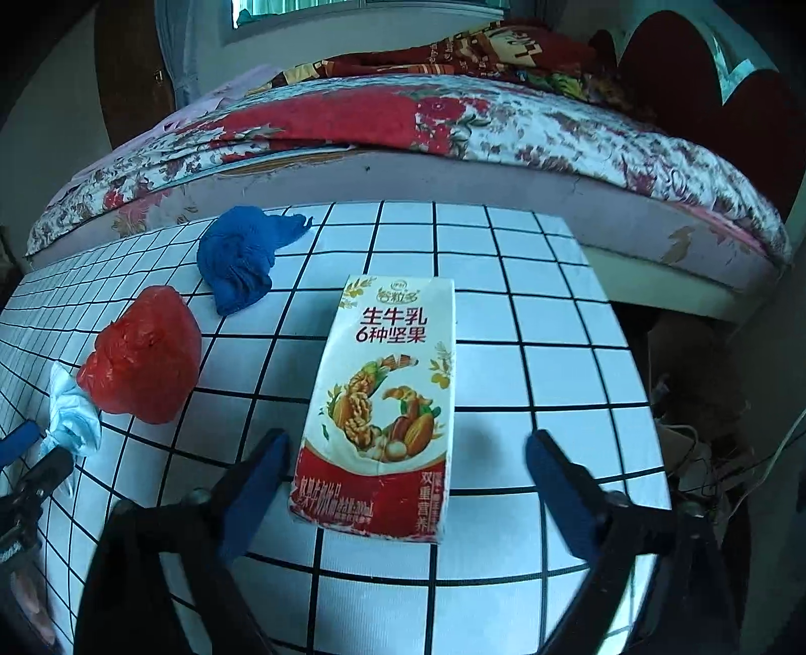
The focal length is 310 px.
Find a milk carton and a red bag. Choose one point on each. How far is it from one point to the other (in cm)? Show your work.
Milk carton: at (386, 398), depth ≈ 10.1 cm
Red bag: at (144, 355), depth ≈ 11.0 cm
Difference across the image ≈ 12.0 cm
Depth difference = 11.0 − 10.1 = 0.9 cm
Distance = √(difference across the image² + depth difference²) = √(12.0² + 0.9²) = 12.0 cm
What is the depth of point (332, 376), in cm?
10.8
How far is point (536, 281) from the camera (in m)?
0.187
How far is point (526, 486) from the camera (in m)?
0.113
